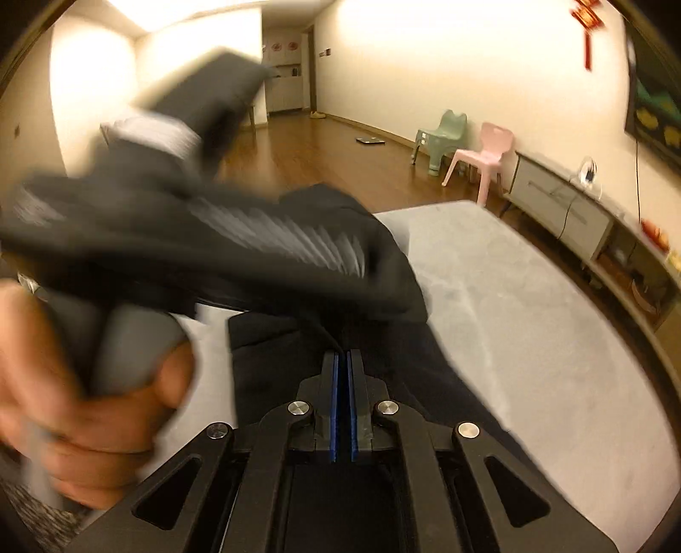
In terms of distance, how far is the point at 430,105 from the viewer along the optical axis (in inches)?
77.72

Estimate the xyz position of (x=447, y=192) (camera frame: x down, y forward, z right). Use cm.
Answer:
(-67.7, 168.0, 77.1)

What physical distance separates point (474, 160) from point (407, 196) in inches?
20.97

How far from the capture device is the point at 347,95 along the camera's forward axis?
3.126m

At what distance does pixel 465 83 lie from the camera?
4.894ft

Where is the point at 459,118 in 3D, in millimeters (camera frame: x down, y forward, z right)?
(-1412, 1711, 1012)

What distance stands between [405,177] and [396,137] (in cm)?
126.1

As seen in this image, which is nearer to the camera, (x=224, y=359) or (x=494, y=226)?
(x=224, y=359)

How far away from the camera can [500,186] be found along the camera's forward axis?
1558mm

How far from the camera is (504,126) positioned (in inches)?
55.14

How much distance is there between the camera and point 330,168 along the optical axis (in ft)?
6.601

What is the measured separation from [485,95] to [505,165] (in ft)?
2.017

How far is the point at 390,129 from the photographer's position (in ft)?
8.756

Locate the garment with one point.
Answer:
(272, 353)

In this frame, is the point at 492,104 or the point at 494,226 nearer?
the point at 494,226

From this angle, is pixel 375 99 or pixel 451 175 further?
pixel 375 99

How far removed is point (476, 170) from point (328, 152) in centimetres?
138.3

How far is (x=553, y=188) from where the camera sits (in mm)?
1020

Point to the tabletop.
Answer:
[531,319]
